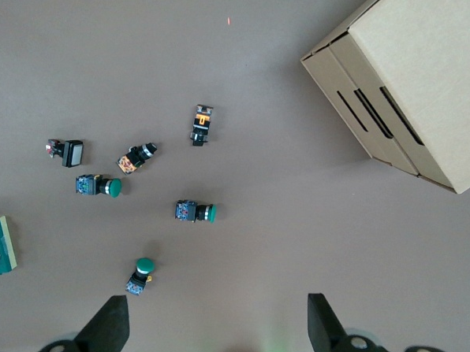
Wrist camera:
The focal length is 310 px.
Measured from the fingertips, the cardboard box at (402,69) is 31.6 cm away.
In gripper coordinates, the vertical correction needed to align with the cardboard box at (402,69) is 17.0 cm up.
